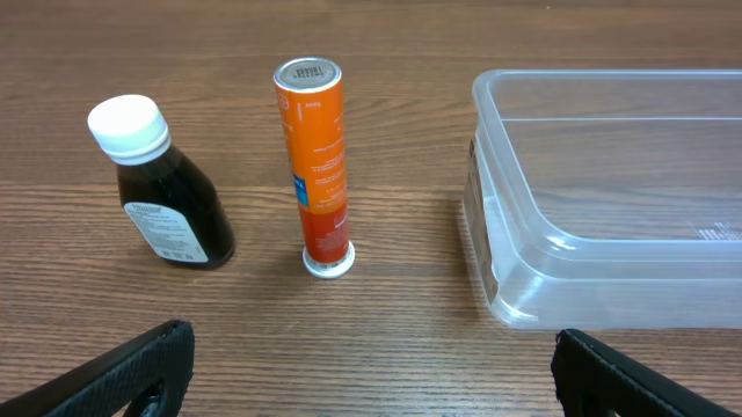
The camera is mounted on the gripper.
Along the camera's axes (x right, y up, z backward), how many m is the bottle from the gripper's fingertips in x, in y, and in z? Make each value positive if it lies on that axis's positive side of the fingertips. -> (-0.106, 0.037, -0.103)
Estimate the offset from the camera to the orange cylindrical tube in m, expressed along x right, y up, z backward. -> (-0.026, 0.051, -0.148)
